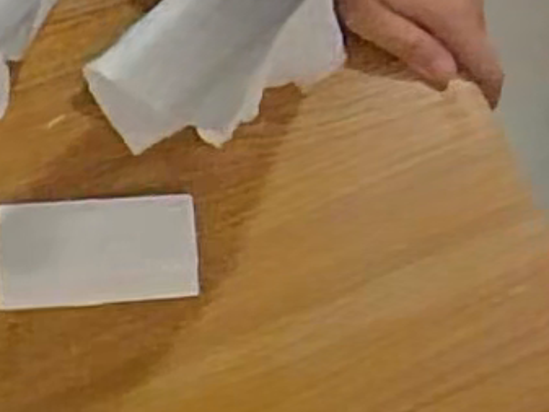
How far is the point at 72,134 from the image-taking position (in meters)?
0.530

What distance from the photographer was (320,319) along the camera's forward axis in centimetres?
51.7

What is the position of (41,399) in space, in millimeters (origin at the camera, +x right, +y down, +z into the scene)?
(-111, 93, 486)

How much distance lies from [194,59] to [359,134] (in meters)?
0.094

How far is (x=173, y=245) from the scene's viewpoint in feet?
1.662

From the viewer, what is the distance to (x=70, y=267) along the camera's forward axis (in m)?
0.500

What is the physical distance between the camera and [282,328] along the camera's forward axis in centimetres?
51.5

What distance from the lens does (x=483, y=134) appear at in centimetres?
54.1

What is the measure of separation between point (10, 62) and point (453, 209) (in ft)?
0.783

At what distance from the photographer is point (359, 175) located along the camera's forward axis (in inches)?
21.05

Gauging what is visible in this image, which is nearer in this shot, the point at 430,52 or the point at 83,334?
the point at 83,334

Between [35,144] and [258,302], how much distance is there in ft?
0.462

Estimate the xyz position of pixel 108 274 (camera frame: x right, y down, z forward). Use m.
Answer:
(-0.081, 0.034, 0.501)

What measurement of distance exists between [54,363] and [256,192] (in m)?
0.133

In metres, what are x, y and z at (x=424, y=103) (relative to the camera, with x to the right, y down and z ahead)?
(0.079, -0.054, 0.546)

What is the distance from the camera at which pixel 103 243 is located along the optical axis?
0.504m

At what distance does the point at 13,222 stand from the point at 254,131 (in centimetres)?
13.2

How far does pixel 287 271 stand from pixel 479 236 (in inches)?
3.89

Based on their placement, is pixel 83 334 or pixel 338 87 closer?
pixel 83 334

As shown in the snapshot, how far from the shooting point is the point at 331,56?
1.784 ft
